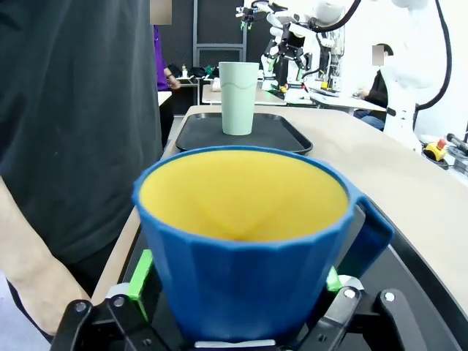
**Question:** Check whether the cup at (238, 76) measures more than 14 centimeters from side to side. True or false?
**Answer:** false

